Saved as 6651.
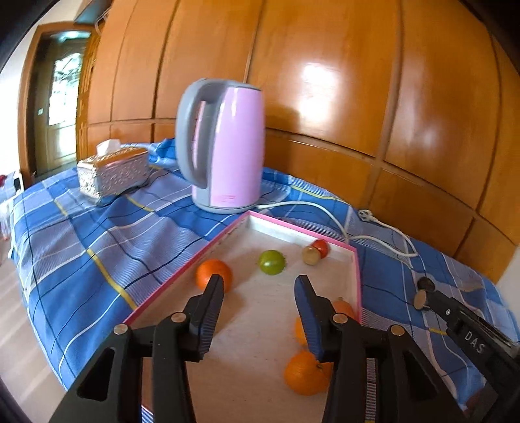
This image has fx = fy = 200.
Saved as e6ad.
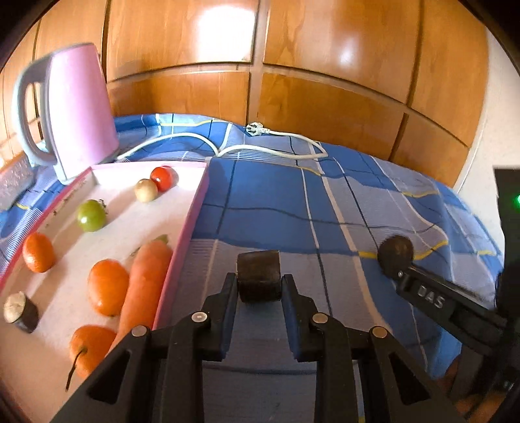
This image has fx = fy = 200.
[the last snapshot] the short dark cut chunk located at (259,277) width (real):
1.0 in
